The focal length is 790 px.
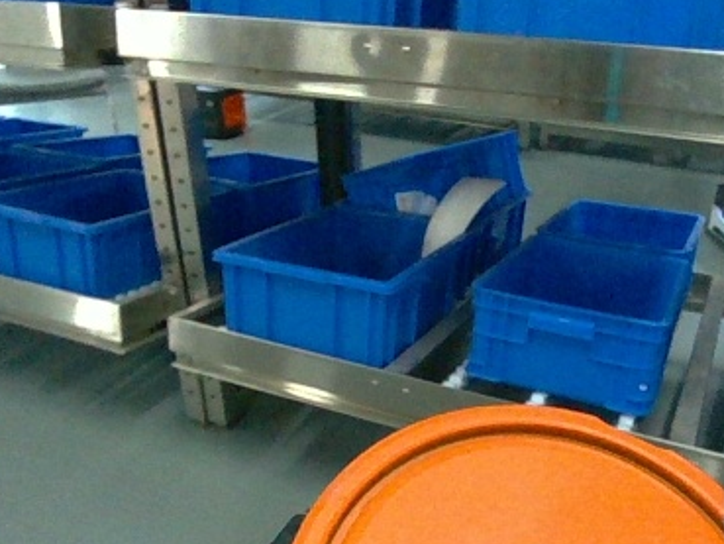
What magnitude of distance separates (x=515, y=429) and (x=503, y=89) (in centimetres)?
102.7

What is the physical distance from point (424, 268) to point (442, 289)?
14.6 centimetres

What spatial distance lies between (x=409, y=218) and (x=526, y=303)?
0.56 meters

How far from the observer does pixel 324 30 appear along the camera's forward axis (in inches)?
45.20

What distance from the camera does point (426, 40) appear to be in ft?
3.55

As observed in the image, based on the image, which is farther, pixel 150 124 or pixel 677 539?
pixel 150 124

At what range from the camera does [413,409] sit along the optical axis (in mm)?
1333

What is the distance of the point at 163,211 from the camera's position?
1.62 metres

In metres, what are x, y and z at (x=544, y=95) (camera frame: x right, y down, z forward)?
(0.236, -0.227, 1.033)

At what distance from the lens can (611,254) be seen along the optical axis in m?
1.62

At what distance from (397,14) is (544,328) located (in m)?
0.54

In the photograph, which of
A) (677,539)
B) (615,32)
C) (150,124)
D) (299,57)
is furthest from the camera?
(150,124)

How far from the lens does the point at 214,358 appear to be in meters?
1.53

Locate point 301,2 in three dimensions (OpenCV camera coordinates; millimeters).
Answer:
(-88, -392, 1199)

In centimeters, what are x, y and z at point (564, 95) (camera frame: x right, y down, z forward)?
(25.9, -22.5, 102.3)

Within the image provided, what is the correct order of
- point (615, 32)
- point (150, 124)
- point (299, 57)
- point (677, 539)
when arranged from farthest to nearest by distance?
point (150, 124)
point (299, 57)
point (615, 32)
point (677, 539)

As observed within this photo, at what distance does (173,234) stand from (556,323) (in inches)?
31.69

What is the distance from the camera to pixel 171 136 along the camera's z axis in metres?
1.54

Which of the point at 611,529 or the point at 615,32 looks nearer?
the point at 611,529

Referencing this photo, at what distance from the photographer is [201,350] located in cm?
153.9

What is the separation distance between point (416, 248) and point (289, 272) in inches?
18.96

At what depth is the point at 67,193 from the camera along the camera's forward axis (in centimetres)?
199.7

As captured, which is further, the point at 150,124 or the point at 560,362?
the point at 150,124
